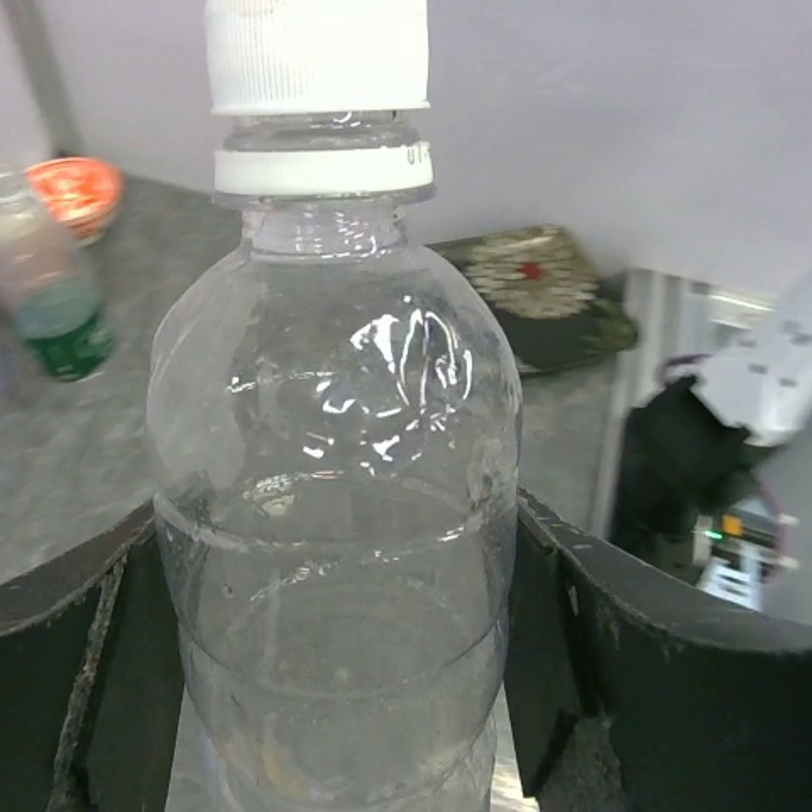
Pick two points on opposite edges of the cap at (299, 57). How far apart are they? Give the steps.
Actual size ≈ 2.7 cm
Endpoints: (208, 57), (427, 57)
Size in the image = 427 − 208 = 219 px
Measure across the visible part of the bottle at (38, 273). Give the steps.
Actual size ≈ 6.1 cm
Endpoints: (1, 290), (80, 255)
Size in the image = √((80 − 1)² + (290 − 255)²) = 86 px
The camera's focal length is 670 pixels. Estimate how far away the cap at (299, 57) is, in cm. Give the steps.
Distance = focal length × actual size / size in the image = 670 × 2.7 / 219 = 8.3 cm
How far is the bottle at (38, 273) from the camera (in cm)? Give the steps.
Distance = focal length × actual size / size in the image = 670 × 6.1 / 86 = 47.5 cm
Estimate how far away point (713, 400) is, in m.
0.426
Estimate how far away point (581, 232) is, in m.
0.728
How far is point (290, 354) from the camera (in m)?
0.083
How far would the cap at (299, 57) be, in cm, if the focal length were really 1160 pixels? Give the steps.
Distance = focal length × actual size / size in the image = 1160 × 2.7 / 219 = 14.3 cm
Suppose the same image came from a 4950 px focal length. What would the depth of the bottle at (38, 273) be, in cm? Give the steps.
Distance = focal length × actual size / size in the image = 4950 × 6.1 / 86 = 351.1 cm
